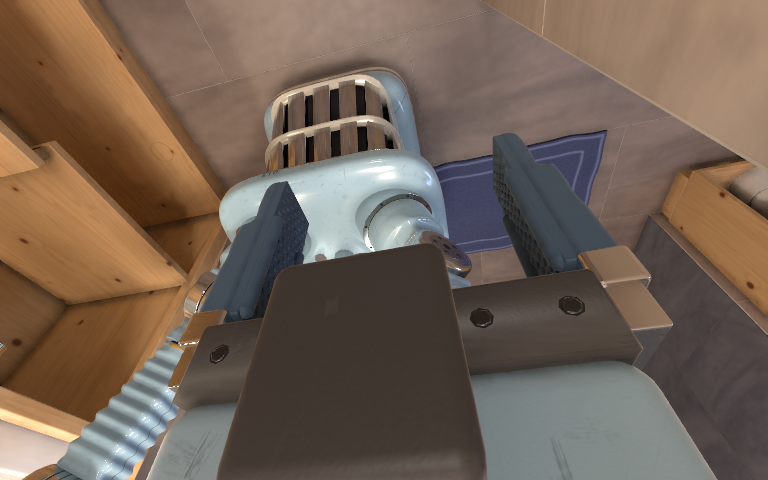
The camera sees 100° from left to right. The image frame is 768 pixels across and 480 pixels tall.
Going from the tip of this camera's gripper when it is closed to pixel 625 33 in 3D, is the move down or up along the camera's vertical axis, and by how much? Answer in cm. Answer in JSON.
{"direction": "up", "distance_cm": 19.1}

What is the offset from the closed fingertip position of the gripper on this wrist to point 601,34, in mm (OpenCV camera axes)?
(253, -216, 225)

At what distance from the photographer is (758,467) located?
1.080 meters

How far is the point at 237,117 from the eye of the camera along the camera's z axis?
3.553ft

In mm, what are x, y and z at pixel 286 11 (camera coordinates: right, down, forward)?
(-268, -628, 886)

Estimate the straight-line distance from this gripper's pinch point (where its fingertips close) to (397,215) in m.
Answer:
0.454

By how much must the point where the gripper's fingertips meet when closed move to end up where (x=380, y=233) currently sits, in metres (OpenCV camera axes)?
(-0.010, 0.014, 0.466)

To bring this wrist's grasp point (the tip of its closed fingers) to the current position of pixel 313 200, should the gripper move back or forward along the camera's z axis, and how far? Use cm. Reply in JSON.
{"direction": "forward", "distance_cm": 52.6}

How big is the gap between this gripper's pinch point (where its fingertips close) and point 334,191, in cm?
52.8

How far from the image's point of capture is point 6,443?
1.762 ft

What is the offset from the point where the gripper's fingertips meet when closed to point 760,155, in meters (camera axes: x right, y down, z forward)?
(0.263, -0.033, 0.073)

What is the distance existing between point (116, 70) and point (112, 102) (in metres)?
0.107

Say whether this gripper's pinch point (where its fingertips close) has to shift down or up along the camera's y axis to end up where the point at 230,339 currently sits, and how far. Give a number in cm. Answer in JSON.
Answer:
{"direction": "down", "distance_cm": 5.1}

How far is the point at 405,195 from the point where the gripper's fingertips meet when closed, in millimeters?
499

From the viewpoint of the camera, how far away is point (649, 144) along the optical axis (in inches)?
46.11

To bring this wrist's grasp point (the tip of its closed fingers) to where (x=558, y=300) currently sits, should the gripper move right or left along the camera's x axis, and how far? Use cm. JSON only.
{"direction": "right", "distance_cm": 3.2}

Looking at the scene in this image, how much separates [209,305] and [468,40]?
107.4 cm

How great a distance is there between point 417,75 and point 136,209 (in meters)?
1.147

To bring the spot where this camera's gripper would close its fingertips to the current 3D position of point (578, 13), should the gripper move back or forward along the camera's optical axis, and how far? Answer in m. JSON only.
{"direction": "forward", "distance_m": 0.264}

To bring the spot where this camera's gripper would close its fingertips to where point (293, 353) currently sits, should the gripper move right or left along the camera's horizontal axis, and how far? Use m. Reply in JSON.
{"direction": "left", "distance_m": 0.017}
